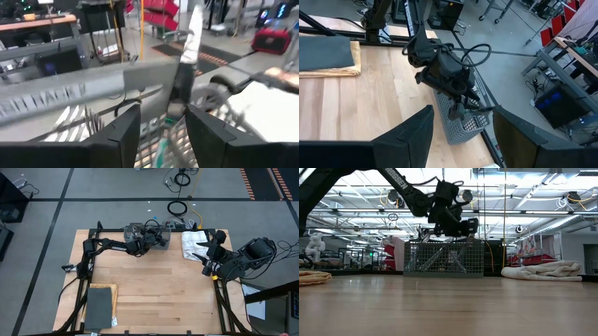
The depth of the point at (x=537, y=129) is 2.8 inches.
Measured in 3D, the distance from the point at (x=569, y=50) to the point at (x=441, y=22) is 80.8 inches.
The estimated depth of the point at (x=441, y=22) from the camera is 107.5 inches.
